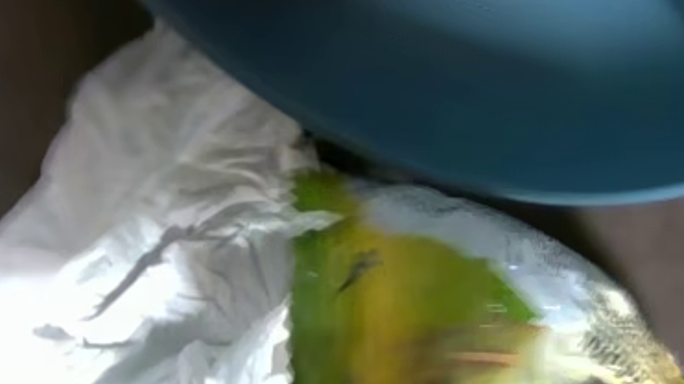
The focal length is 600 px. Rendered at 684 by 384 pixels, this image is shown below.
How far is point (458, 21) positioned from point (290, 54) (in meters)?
0.051

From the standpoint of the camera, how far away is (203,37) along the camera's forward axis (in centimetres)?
8.8

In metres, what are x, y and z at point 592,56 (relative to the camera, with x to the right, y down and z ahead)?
(0.060, -0.032, 0.139)

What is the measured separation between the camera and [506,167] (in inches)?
4.07

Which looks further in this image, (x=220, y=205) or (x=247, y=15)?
(x=220, y=205)

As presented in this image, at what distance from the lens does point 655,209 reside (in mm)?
155

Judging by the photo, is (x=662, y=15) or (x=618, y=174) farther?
(x=662, y=15)

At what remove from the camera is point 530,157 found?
0.108m

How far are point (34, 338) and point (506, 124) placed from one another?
0.104m

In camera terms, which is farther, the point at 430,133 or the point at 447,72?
the point at 447,72

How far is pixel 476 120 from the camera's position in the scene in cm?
11.7

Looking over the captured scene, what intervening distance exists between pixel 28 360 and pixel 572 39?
0.455ft

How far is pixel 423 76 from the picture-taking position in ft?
0.418

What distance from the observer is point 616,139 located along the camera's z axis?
0.116m

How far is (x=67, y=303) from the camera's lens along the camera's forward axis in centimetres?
12.4

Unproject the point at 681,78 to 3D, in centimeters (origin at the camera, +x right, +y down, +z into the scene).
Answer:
(7.7, -2.6, 13.2)

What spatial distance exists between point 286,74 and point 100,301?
0.211 feet

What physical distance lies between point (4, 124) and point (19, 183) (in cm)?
1.3

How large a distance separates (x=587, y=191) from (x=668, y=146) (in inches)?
1.00

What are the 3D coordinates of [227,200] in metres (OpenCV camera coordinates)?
(-0.023, 0.002, 0.127)

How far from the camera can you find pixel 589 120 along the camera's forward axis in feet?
0.403
